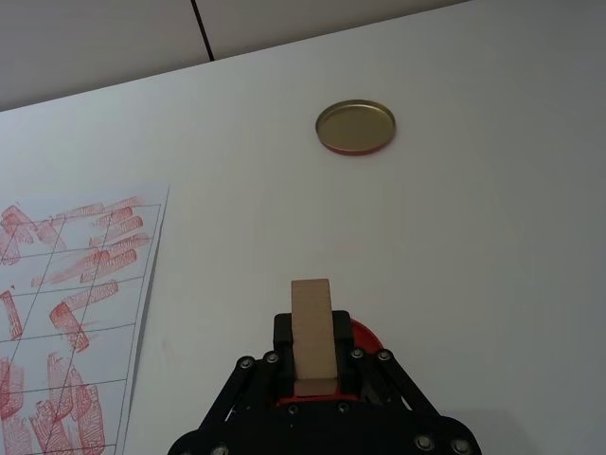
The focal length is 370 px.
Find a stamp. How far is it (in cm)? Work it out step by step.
Pixel: (312, 334)
Edge pixels: (292, 339), (333, 337)
Apparent size = √((333 - 292)² + (339 - 337)²) = 41 px
True size ≈ 1.7 cm
Distance = focal length × true size / apparent size = 370 × 1.7 / 41 = 15.3 cm
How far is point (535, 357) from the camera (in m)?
0.20
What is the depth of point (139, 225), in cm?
27.7
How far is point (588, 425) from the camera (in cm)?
17.5
